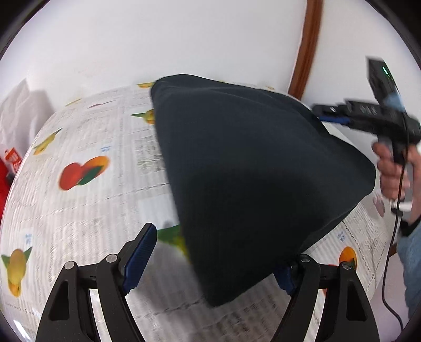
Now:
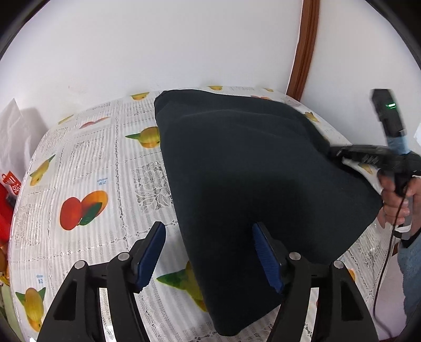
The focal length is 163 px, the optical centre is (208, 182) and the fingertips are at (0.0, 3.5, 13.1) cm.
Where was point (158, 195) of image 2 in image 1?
[158, 160]
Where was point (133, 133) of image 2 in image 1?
[138, 112]
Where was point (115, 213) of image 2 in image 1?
[114, 174]
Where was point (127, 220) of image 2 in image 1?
[125, 179]
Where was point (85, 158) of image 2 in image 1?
[90, 131]
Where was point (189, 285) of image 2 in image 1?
[182, 243]
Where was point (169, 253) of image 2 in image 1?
[164, 211]
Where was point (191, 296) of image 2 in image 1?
[182, 252]
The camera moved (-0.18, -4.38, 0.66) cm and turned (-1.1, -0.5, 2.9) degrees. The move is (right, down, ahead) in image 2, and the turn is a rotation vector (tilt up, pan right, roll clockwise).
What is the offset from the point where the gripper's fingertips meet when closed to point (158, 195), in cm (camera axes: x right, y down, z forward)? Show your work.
In image 1: (158, 160)
Lens distortion: small
Without the rotation = (158, 160) rotated by (1.1, 0.5, -2.9) degrees = (158, 159)
Shift in y = 159 − 195 = -36 px
Pixels from centre = 159 − 182 = -23 px
Depth = (focal length × move down − pixels from centre × move ahead) / shift = (163 × (-4.38) − (-23) × 0.66) / (-36) = (-713.94 − (-15.18)) / (-36) = -698.76 / (-36) = 19.4 cm
Right of the camera ≈ -6.3 cm
Down from the camera ≈ 1.6 cm
From the fingertips = (right, down, depth) − fingertips = (-6.3, 1.6, 19.4) − (0.0, 3.5, 13.1) = (-6.3, -1.9, 6.3) cm
Between the fingers? no
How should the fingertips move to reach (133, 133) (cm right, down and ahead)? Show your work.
In image 1: (138, 112)
Lens distortion: too large to triangulate
Depth ≈ 26.9 cm
Right of the camera ≈ -14.0 cm
Down from the camera ≈ -9.1 cm
From the fingertips = (right, down, depth) − fingertips = (-14.0, -9.1, 26.9) − (0.0, 3.5, 13.1) = (-14.0, -12.6, 13.8) cm
Between the fingers? no
